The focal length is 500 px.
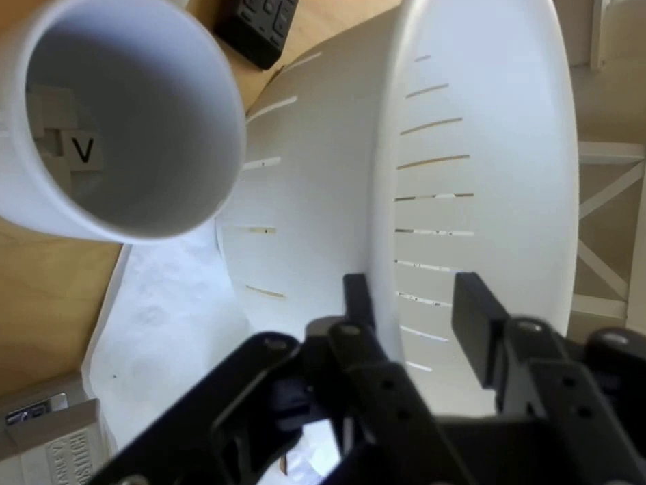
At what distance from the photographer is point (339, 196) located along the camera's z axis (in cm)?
17.4

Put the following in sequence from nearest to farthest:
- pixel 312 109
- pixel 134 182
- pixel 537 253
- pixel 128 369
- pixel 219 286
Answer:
pixel 312 109 < pixel 134 182 < pixel 128 369 < pixel 219 286 < pixel 537 253

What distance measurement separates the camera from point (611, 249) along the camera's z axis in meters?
1.023

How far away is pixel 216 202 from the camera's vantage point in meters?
0.193

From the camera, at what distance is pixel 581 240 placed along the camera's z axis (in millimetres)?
1061

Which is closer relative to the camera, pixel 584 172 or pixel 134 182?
pixel 134 182

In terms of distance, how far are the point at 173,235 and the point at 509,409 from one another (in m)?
0.116

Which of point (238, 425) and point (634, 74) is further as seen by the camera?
point (634, 74)

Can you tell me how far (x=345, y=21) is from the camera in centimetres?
38.2

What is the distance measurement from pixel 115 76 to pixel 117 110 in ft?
0.066

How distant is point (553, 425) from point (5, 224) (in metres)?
0.221

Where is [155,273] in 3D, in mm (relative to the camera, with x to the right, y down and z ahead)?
(-88, 17, 265)

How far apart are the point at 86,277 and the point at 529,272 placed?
0.969 feet

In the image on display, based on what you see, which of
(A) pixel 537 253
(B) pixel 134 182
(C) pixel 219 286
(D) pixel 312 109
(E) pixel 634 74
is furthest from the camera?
(E) pixel 634 74

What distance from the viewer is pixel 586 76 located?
3.787ft

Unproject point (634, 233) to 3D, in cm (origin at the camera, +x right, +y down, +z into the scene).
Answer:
(62.4, -1.8, 100.6)

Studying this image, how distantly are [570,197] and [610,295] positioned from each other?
29.99 inches

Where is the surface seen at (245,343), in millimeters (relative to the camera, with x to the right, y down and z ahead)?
(-18, 24, 120)

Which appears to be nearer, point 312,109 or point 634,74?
point 312,109

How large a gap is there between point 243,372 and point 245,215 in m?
0.139

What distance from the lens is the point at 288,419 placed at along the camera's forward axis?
0.118 meters

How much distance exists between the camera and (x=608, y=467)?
0.240ft

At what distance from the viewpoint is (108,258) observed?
0.249 metres
